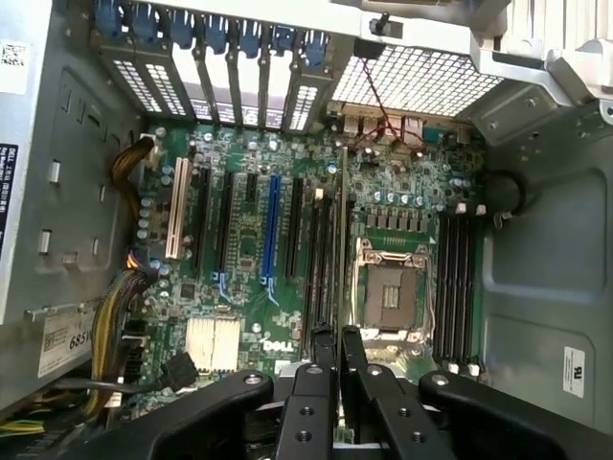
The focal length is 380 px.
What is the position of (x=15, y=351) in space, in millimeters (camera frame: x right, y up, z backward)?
(-147, -59, -189)

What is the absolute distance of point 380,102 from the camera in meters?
0.308

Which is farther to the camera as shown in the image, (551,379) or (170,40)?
(551,379)

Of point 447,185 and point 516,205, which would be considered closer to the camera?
point 516,205

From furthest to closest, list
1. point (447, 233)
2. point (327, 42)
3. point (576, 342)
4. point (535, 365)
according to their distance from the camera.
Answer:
point (447, 233), point (535, 365), point (576, 342), point (327, 42)

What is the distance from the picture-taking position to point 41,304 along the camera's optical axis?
8.07 inches

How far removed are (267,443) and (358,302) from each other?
9.97 inches

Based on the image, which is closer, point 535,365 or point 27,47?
point 27,47

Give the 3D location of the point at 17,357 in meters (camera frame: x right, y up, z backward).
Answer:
(-0.148, -0.063, -0.191)

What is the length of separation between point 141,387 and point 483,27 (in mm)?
469

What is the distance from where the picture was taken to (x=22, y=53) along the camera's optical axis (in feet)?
0.601

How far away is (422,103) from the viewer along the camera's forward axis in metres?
0.311

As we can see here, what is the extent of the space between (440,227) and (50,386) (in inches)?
13.00

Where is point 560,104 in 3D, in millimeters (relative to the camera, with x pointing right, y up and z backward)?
(163, 83, -238)

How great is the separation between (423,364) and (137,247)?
0.272 meters

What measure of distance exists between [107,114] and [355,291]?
0.802 feet

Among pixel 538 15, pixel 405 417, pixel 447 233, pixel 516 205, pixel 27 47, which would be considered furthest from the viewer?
pixel 538 15

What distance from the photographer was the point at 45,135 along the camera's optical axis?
192 mm

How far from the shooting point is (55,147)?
20.3 cm

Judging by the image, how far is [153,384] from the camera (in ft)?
0.833

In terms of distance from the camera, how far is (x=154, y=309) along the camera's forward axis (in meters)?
0.322

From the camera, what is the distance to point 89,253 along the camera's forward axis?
25.8 centimetres

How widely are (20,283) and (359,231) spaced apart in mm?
256
